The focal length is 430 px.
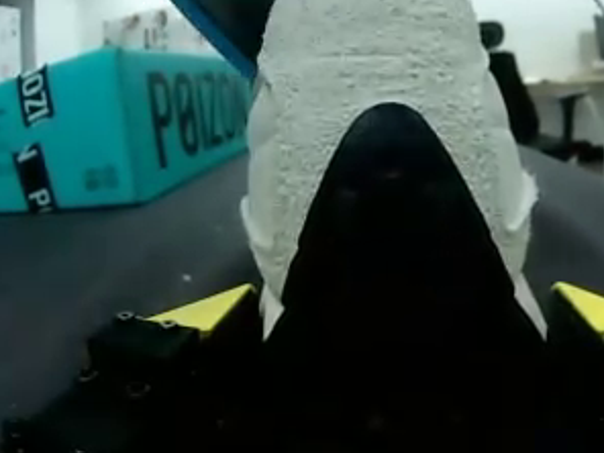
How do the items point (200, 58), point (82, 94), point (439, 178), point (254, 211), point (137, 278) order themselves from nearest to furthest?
point (439, 178), point (254, 211), point (137, 278), point (82, 94), point (200, 58)

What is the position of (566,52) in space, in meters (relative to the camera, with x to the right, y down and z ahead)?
(2.066, -1.350, 2.737)

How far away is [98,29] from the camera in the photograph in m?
3.357

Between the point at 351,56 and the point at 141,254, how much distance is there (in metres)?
0.233

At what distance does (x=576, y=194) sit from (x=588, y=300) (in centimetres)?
19.7

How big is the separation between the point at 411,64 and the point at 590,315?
2.64 inches

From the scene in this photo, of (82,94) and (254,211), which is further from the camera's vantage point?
(82,94)

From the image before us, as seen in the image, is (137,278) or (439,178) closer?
(439,178)

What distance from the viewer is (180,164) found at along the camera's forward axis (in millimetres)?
501

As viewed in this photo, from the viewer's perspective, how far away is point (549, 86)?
232.3cm

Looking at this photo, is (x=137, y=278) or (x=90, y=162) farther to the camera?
(x=90, y=162)

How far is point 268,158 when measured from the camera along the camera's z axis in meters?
0.095

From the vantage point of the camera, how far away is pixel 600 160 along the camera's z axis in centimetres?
271.5

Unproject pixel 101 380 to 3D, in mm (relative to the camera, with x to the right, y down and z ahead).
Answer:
(-39, 30, 72)

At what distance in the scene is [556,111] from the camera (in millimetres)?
2695

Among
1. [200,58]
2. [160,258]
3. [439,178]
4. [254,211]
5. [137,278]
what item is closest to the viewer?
[439,178]

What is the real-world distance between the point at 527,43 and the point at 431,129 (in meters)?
3.476

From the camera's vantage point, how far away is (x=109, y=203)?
0.426 meters

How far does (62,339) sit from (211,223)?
167 millimetres

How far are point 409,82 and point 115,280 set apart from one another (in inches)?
8.37

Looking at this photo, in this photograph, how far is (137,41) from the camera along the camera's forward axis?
3297 millimetres

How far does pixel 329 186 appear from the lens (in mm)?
82

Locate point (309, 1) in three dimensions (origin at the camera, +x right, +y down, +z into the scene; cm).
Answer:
(0.0, -4.9, 8.7)
